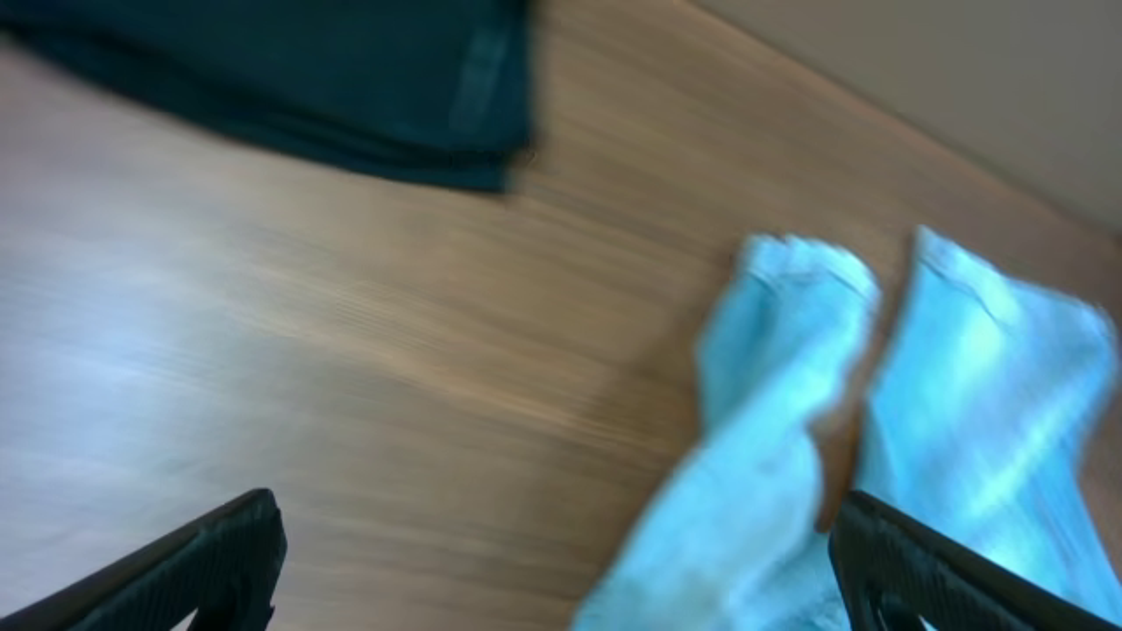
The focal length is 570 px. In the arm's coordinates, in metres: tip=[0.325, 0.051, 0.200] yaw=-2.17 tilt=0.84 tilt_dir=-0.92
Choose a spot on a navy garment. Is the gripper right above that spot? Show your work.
Navy garment: pixel (376, 86)
Where the gripper would land: (415, 513)
Gap right in the picture ≈ -0.045 m
Gap up in the picture ≈ 0.226 m
Picture right, in the arm's axes = (cos(yaw), sin(yaw)) = (cos(-2.17), sin(-2.17)) = (-0.564, -0.826)
Picture up, in the arm's axes = (-sin(yaw), cos(yaw)) = (0.826, -0.564)
Move = gap right × picture right + gap up × picture up = -0.045 × (-0.564, -0.826) + 0.226 × (0.826, -0.564) = (0.212, -0.090) m
Target = tip + move = (0.325, 0.051) + (0.212, -0.090) = (0.537, -0.039) m
Length of the move = √(0.212² + (-0.090)²) = 0.230 m
Lined up (within 0.02 m)? 0.230 ≥ 0.02, so no
